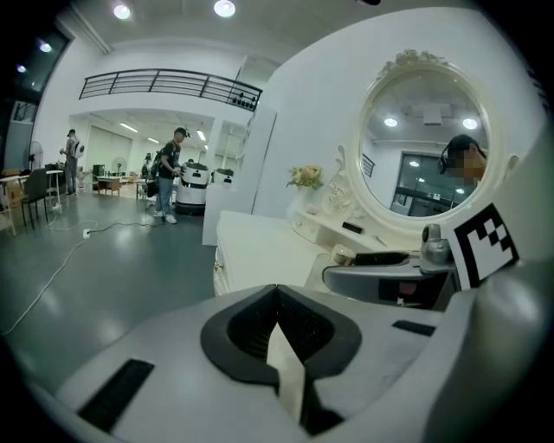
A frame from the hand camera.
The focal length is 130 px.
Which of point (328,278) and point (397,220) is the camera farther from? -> point (397,220)
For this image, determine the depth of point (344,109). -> 507 mm
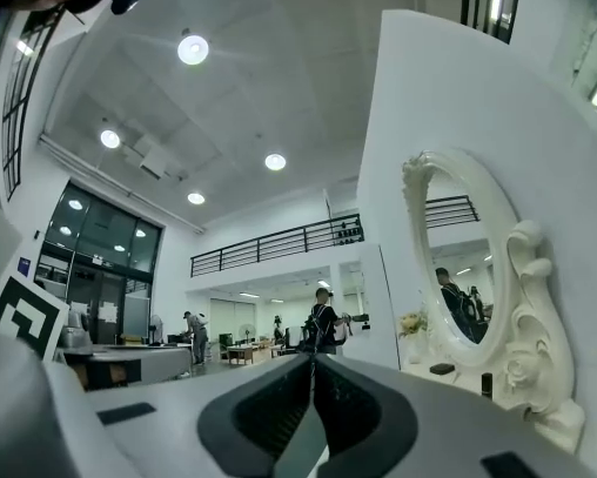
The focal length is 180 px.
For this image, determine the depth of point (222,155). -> 4656 mm
